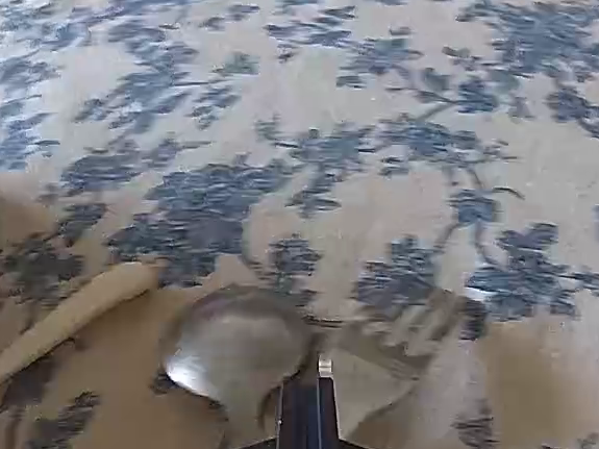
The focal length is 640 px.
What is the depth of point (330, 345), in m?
0.189
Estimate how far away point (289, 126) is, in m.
0.266
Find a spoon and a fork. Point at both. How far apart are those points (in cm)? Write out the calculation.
Spoon: at (242, 340), depth ≈ 18.7 cm
Fork: at (380, 364), depth ≈ 18.4 cm
Offset in the image plane ≈ 4.1 cm
Depth offset = 18.7 - 18.4 = 0.3 cm
Distance = √(offset in the image plane² + depth offset²) = √(4.1² + 0.3²) = 4.1 cm
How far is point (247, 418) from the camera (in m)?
0.173
